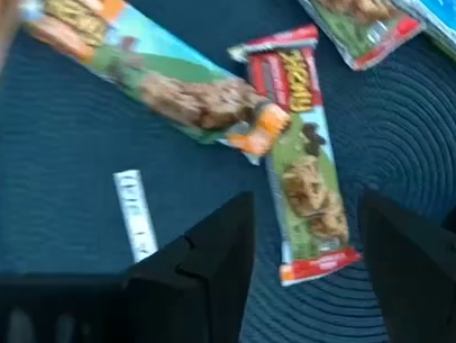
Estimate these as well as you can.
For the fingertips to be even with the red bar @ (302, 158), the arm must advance seven centimetres.
